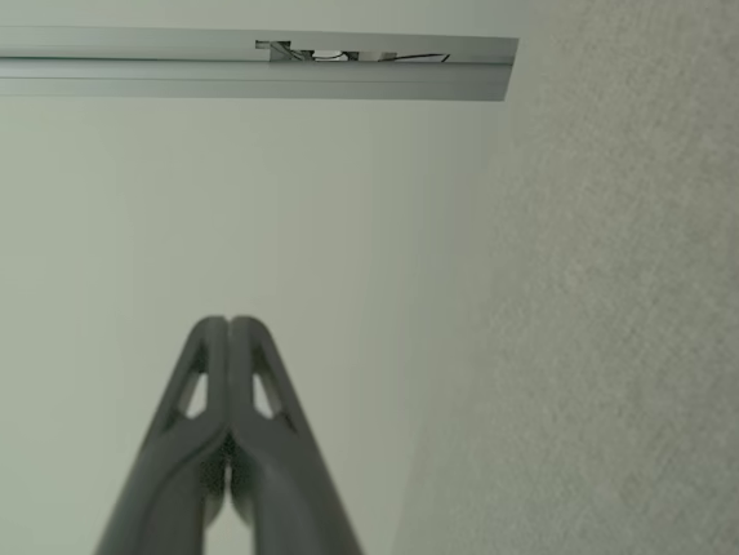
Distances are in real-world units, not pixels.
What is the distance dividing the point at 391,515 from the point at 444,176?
2.043 feet

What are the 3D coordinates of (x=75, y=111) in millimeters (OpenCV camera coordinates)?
(-307, -177, 626)

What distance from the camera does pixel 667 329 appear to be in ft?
0.722

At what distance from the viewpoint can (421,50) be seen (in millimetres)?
657

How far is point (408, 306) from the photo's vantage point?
835 mm

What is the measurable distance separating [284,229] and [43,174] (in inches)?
11.11

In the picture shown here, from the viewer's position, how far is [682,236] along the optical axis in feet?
0.708

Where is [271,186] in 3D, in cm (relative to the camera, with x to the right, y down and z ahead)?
(-11.0, -10.4, 71.2)

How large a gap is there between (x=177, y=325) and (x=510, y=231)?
0.553 meters

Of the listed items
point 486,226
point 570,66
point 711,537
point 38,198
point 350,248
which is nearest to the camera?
point 711,537

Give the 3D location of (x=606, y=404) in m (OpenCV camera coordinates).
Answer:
(0.086, 0.047, 0.251)

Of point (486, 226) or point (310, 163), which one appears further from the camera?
point (310, 163)

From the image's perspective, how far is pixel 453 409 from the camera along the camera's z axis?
434 millimetres

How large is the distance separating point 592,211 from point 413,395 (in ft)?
2.245

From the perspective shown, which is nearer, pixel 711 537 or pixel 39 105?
pixel 711 537

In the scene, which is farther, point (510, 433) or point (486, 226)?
point (486, 226)

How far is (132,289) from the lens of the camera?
0.759m

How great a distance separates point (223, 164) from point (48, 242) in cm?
23.6

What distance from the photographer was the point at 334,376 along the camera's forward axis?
0.890m

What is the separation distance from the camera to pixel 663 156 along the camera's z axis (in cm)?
22.8

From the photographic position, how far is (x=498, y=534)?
342 millimetres

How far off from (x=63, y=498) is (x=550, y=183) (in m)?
0.961

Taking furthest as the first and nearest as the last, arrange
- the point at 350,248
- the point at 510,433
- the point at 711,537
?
1. the point at 350,248
2. the point at 510,433
3. the point at 711,537
